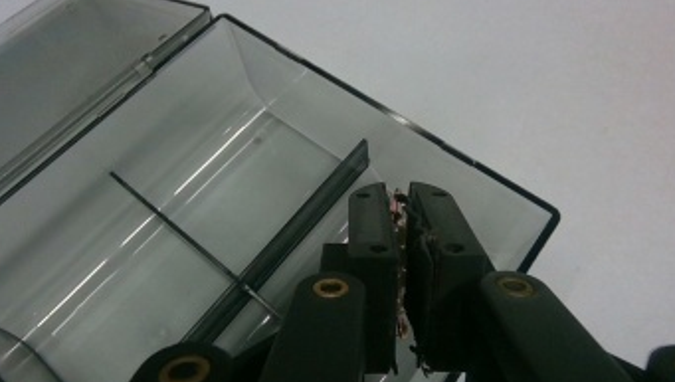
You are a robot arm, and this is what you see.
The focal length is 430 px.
Depth of point (341, 163) from the viewer?
15.0 centimetres or so.
At what distance from the camera does point (335, 286) appear?
I'd estimate 7.0 centimetres.
Depth to point (84, 355), please.
Roughly 14.0 centimetres from the viewpoint.
From where this photo was taken, how far away is point (64, 58)?
19.9 centimetres from the camera.
please estimate depth for point (594, 289)
About 13.8 centimetres.
